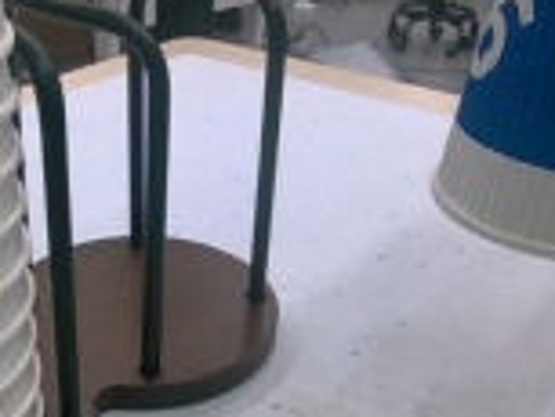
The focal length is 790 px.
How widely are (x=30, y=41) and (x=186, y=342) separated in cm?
13.1

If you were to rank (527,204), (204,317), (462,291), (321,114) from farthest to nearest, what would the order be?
(321,114)
(462,291)
(204,317)
(527,204)

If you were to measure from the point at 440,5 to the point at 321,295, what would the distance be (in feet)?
10.735

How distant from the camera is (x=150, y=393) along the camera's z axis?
263 millimetres

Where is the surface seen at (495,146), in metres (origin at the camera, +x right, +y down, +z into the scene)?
(0.060, -0.016, 0.232)

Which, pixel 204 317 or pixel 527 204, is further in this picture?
pixel 204 317

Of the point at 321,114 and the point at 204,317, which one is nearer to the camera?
the point at 204,317

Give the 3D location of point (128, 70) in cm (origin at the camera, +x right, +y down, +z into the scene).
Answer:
(-6.0, -5.4, 31.5)

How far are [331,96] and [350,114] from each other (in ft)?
0.140

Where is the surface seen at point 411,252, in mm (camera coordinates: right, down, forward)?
(64, 22, 393)

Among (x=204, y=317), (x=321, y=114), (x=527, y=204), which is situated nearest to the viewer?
(x=527, y=204)

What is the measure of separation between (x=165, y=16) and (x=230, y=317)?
1252 mm

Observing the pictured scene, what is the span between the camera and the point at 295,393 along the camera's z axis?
284 mm

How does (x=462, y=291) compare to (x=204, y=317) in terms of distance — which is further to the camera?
(x=462, y=291)

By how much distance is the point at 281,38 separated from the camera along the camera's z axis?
276mm

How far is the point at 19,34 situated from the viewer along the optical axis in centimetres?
19.6

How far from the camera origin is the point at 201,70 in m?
0.645

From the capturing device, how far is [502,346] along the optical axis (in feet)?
1.073

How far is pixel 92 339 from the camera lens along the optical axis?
0.282m

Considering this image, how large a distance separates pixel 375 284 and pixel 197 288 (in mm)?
86

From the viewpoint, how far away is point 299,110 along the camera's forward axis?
1.871 feet

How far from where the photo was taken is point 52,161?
0.659 feet

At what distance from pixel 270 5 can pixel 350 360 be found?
0.135 meters
